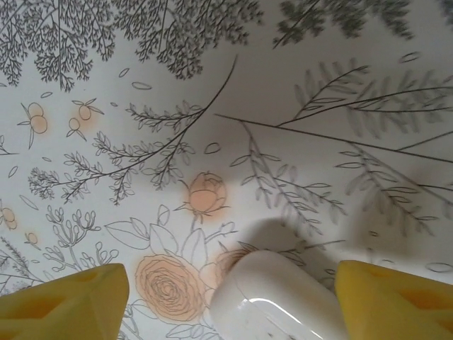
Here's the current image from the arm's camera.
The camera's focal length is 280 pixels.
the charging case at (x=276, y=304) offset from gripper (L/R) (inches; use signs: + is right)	0.6
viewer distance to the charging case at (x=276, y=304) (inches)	3.8
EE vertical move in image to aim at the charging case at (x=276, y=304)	down
